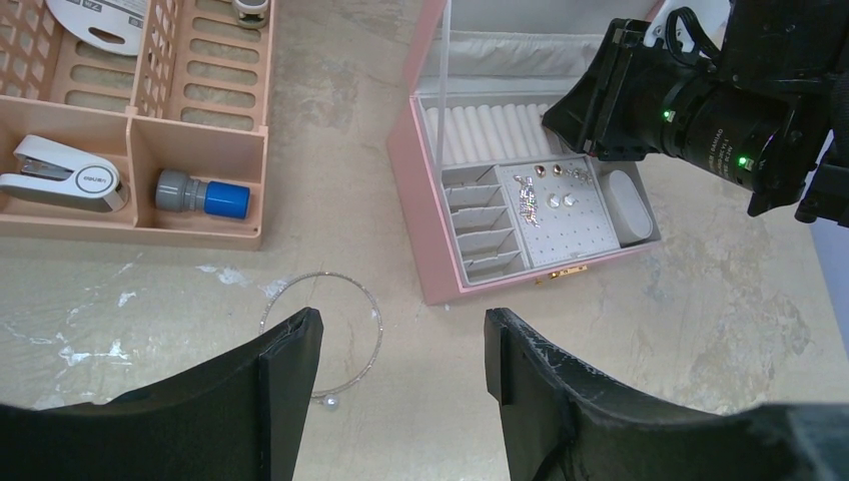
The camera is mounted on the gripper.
- Seen through the front of a slide of this image, which side holds the stapler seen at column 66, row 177, right or left?
- Left.
- After a vertical flip (top swapped with bottom), which half of the image would the stapler be in, right or left?
- Left.
